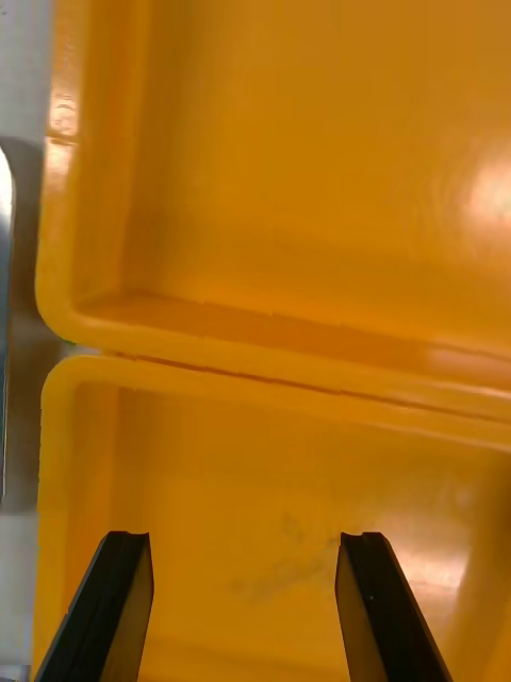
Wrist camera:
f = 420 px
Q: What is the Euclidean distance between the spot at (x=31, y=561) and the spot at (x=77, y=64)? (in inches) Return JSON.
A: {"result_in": 13.0}
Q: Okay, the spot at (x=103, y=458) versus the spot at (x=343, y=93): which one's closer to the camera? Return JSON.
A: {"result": "spot at (x=343, y=93)"}
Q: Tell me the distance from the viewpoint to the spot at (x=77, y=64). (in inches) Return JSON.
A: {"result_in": 7.0}
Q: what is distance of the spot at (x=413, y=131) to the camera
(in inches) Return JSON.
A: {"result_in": 9.1}
